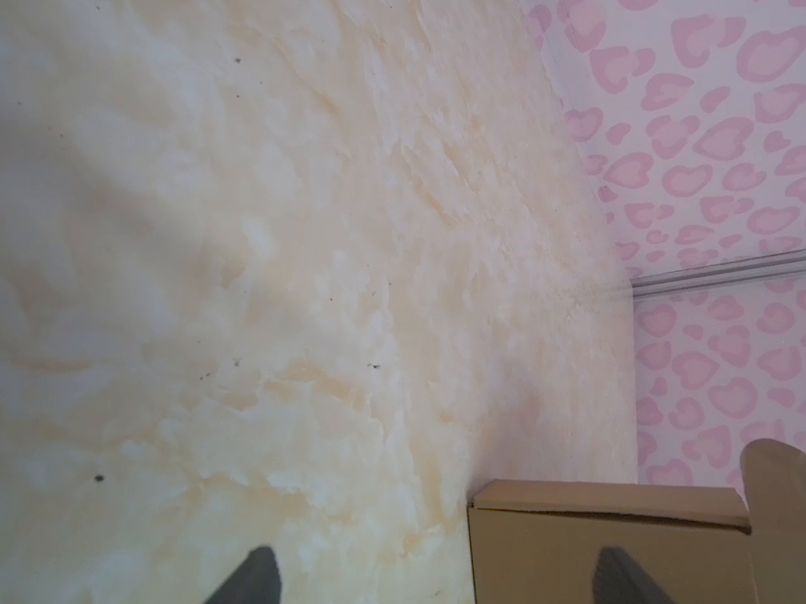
Operator: distance gripper fingertips→the lid @ <704, 505>?
A: 12.9 inches
B: 20.2 inches
C: 8.2 inches
D: 31.8 inches
Robot: C
Operator: How far forward is the box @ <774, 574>, measured from the fingertips along where the gripper points?
A: 2.9 inches
B: 1.5 inches
C: 5.9 inches
D: 0.7 inches
Robot: A
Operator: Tell me if the box is further right than the fingers.
A: Yes
B: No
Robot: A
